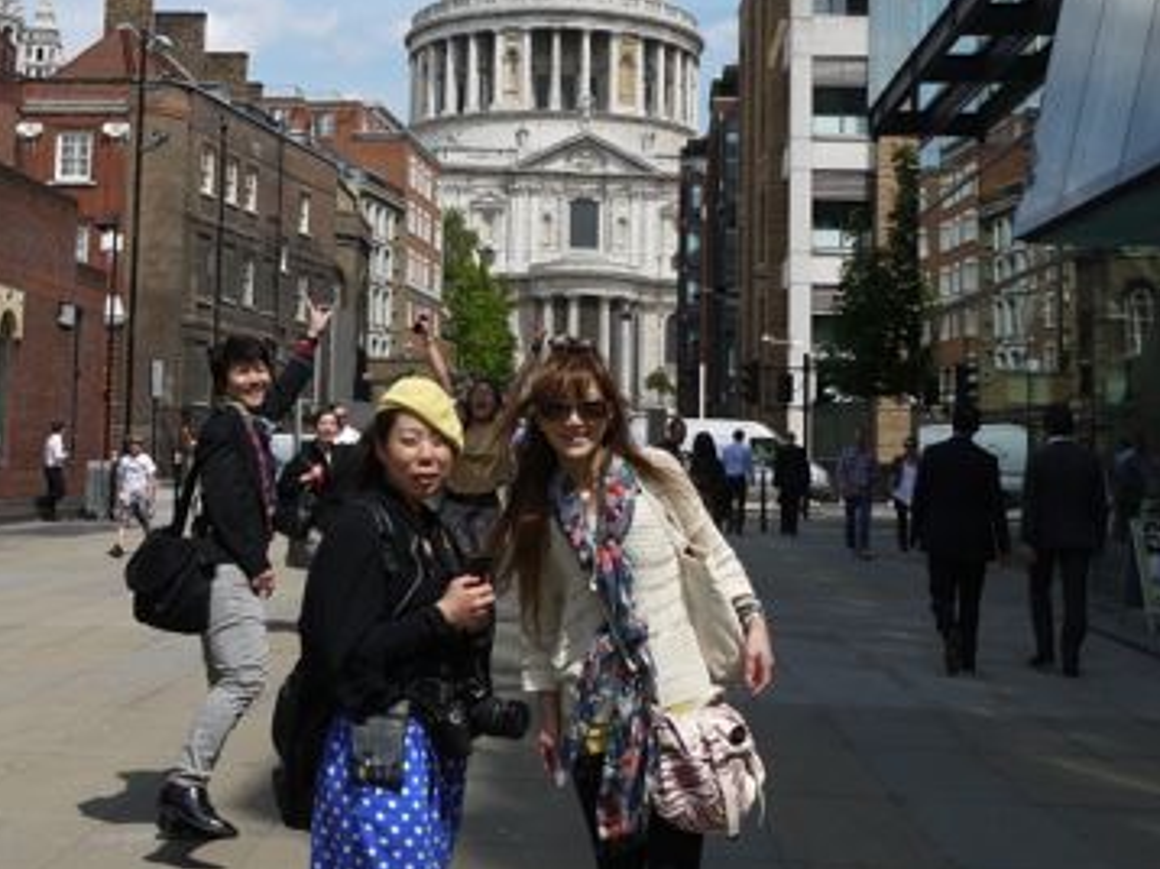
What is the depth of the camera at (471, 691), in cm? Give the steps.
Edge pixels: (447, 640), (505, 740)
True size ≈ 22.8 cm
Size in the image = sqrt((505 - 447)^2 + (740 - 640)^2) = 116 px
Focal length ≈ 1680 px
Distance from the camera = focal length * true size / size in the image = 1680 * 22.8 / 116 = 330.2 cm
